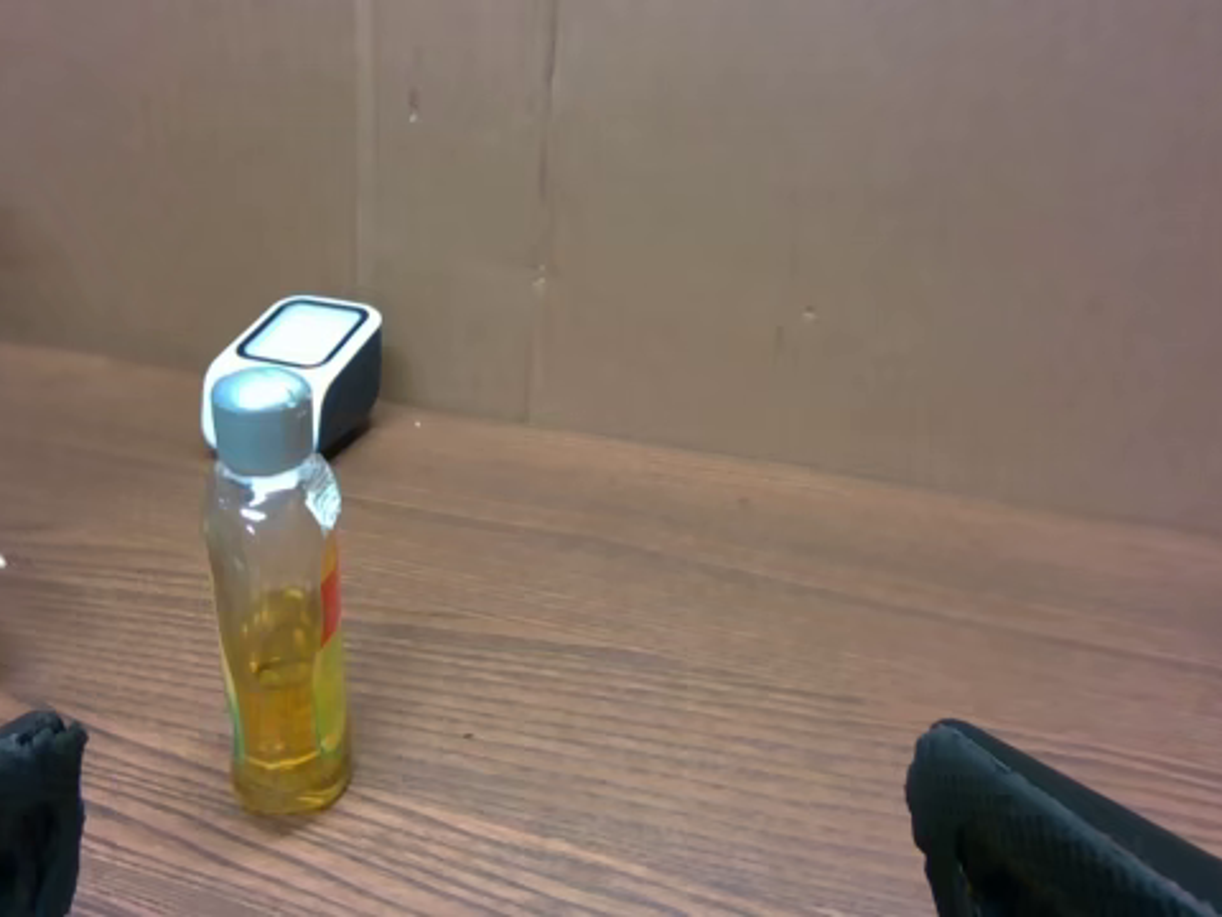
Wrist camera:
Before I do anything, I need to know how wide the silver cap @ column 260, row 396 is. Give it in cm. About 2.9 cm across.
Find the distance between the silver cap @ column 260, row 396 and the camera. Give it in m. Estimated at 0.253 m.
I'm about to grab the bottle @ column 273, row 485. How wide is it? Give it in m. Close to 0.039 m.
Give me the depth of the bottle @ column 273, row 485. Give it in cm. Depth: 25.9 cm.
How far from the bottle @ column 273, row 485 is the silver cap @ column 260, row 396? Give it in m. Roughly 0.028 m in a straight line.
